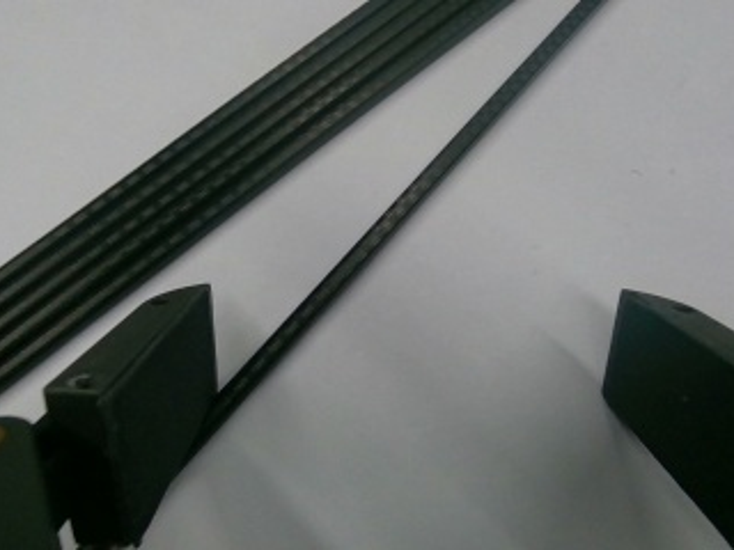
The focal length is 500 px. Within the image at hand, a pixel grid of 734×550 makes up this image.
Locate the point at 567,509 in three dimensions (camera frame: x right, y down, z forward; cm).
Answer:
(4.0, 4.6, 9.8)

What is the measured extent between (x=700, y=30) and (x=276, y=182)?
141 mm

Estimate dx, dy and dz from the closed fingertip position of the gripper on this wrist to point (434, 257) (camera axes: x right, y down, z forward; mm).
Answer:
(8, -11, 6)

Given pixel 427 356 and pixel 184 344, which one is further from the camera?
pixel 427 356

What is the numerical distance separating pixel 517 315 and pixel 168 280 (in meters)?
0.081

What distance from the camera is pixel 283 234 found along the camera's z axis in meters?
0.121

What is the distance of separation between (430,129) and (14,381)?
116 millimetres

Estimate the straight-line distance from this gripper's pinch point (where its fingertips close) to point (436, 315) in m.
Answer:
0.009

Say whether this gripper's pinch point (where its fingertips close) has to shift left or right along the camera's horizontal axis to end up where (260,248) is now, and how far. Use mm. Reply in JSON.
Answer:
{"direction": "left", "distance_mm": 33}

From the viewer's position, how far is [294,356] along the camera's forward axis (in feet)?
0.357

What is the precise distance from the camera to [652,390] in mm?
79

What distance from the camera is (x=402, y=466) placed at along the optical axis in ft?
0.330

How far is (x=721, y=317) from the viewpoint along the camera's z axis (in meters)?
0.114

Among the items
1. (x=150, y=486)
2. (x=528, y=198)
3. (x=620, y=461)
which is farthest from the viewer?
(x=528, y=198)

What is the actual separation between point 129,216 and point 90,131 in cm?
3.3

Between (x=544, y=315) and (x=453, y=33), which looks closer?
(x=544, y=315)

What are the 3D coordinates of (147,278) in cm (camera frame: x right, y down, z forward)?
(-5.1, 0.1, 11.6)

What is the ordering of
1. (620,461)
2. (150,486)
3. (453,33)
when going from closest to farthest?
(150,486)
(620,461)
(453,33)

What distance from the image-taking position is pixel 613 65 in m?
0.148

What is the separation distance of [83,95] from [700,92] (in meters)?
0.176

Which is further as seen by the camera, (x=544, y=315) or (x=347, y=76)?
(x=347, y=76)

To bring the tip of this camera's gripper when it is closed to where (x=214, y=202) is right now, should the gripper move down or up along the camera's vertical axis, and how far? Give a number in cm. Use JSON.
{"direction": "up", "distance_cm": 2.4}

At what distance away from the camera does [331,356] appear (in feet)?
0.357

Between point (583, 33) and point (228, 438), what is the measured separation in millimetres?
154

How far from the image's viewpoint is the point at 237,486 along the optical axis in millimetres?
98

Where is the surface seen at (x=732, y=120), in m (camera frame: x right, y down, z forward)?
(0.102, -0.043, 0.140)

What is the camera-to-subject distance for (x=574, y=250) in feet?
0.395
